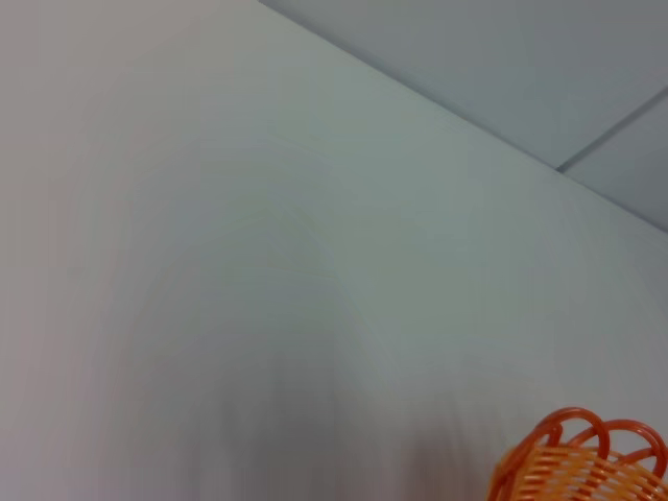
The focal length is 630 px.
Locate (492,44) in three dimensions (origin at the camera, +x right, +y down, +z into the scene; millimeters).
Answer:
(115, -146, 447)

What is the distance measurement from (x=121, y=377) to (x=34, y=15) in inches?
6.49

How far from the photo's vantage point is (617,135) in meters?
0.538

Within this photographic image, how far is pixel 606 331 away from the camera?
44.1 centimetres

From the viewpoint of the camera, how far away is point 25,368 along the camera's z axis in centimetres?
18.6

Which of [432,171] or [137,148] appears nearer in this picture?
[137,148]

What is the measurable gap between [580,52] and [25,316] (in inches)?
16.20

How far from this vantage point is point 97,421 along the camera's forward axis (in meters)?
0.190

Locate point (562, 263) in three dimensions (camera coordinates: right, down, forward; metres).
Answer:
(0.168, 0.007, 0.457)

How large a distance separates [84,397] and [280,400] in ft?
0.233

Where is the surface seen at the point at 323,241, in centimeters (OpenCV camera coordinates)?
(-0.2, -0.6, 30.2)

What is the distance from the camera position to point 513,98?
48.7cm

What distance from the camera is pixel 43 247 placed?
0.690 feet

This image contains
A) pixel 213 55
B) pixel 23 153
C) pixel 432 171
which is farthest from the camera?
pixel 432 171

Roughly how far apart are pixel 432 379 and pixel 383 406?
39 millimetres

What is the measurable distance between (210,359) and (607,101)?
41.2cm

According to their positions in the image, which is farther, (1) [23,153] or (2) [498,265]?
(2) [498,265]

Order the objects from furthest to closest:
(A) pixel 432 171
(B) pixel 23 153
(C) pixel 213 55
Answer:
(A) pixel 432 171 > (C) pixel 213 55 > (B) pixel 23 153

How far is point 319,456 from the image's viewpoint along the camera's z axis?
23.2 centimetres

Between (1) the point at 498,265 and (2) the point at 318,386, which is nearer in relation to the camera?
(2) the point at 318,386

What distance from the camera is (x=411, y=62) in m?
0.460

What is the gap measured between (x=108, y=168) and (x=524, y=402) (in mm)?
234

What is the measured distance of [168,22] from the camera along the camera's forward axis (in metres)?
0.322
